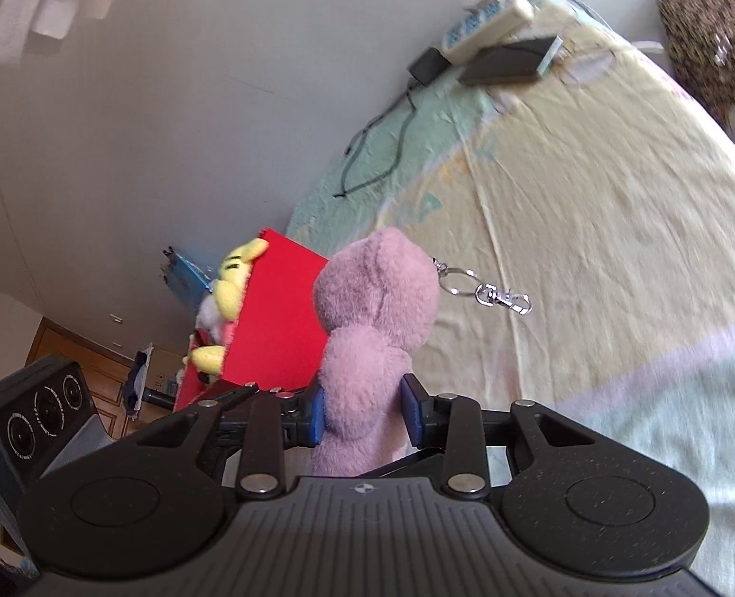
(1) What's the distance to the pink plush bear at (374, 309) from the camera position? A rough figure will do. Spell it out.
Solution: Thirteen centimetres.
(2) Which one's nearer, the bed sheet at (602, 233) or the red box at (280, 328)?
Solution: The bed sheet.
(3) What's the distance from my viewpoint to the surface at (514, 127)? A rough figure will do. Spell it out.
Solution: Thirty centimetres.
